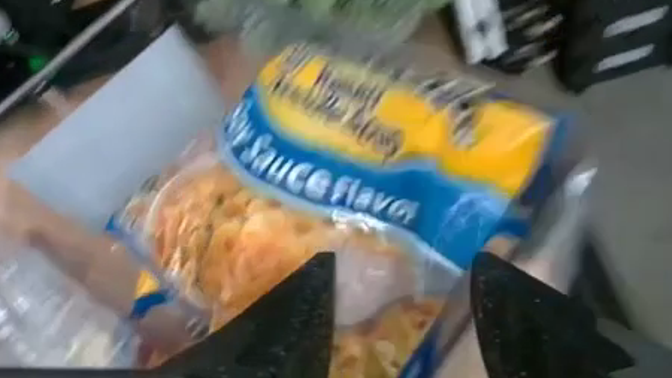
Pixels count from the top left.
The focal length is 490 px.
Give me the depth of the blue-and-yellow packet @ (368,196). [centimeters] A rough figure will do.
Around 14 centimeters

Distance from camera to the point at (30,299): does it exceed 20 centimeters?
Yes

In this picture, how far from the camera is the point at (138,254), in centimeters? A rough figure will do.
Around 17 centimeters

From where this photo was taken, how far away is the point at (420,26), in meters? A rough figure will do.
Around 0.34 meters

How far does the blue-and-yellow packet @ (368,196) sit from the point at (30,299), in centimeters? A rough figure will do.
Around 21 centimeters

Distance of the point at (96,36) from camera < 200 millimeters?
No

